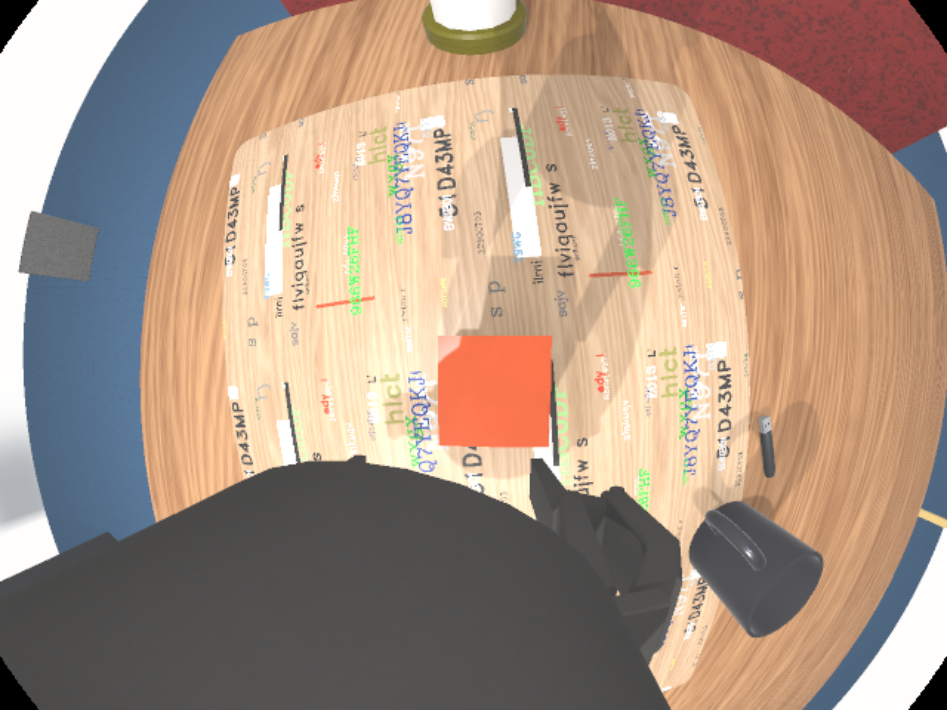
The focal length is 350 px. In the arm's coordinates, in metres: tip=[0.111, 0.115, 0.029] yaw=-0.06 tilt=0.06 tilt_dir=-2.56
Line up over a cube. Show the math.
Cube: pixel (494, 391)
Going straight down, the gripper lands at: (464, 434)
Error right in the image ≈ 0.020 m
Error up in the image ≈ 0.034 m
Image right, in the arm's axes = (cos(yaw), sin(yaw)) = (cos(-0.06), sin(-0.06)) = (0.998, -0.060)
Image up, in the arm's axes = (-sin(yaw), cos(yaw)) = (0.060, 0.998)
Move = error right × image right + error up × image up = 0.020 × (0.998, -0.060) + 0.034 × (0.060, 0.998) = (0.022, 0.033) m
New position = tip + move = (0.111, 0.115) + (0.022, 0.033) = (0.133, 0.148) m
Distance to move = √(0.022² + 0.033²) = 0.040 m
Already lined up (within 0.02 m)? 0.040 ≥ 0.02, so no
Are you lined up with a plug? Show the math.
Plug: pixel (767, 445)
Going straight down, the gripper lands at: (464, 434)
Error right in the image ≈ 0.233 m
Error up in the image ≈ -0.020 m
Image right, in the arm's axes = (cos(yaw), sin(yaw)) = (cos(-0.06), sin(-0.06)) = (0.998, -0.060)
Image up, in the arm's axes = (-sin(yaw), cos(yaw)) = (0.060, 0.998)
Move = error right × image right + error up × image up = 0.233 × (0.998, -0.060) + (-0.020) × (0.060, 0.998) = (0.231, -0.034) m
New position = tip + move = (0.111, 0.115) + (0.231, -0.034) = (0.342, 0.081) m
Distance to move = √(0.231² + (-0.034)²) = 0.233 m
Lined up (within 0.02 m)? 0.233 ≥ 0.02, so no
